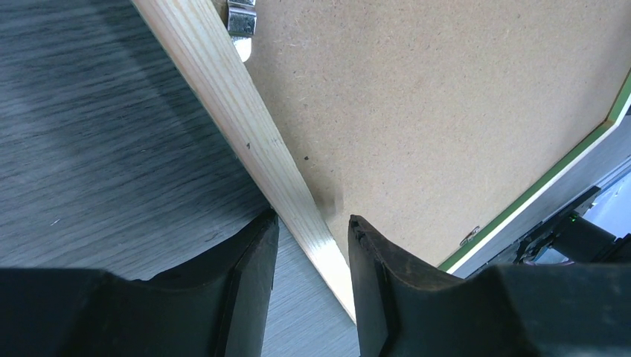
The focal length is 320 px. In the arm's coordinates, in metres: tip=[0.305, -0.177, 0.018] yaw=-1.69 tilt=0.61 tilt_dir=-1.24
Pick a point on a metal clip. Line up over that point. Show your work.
Metal clip: pixel (246, 18)
Spot straight below the gripper: (308, 218)
Error right in the picture ≈ -0.019 m
Error up in the picture ≈ 0.085 m
Picture right, in the arm's axes = (cos(yaw), sin(yaw)) = (cos(-1.69), sin(-1.69)) = (-0.119, -0.993)
Picture up, in the arm's axes = (-sin(yaw), cos(yaw)) = (0.993, -0.119)
Move = error right × picture right + error up × picture up = -0.019 × (-0.119, -0.993) + 0.085 × (0.993, -0.119) = (0.087, 0.009) m
New position = tip + move = (0.305, -0.177) + (0.087, 0.009) = (0.392, -0.168) m
Distance to move = √(0.087² + 0.009²) = 0.087 m
Lined up before moving (within 0.02 m)? 0.087 ≥ 0.02, so no
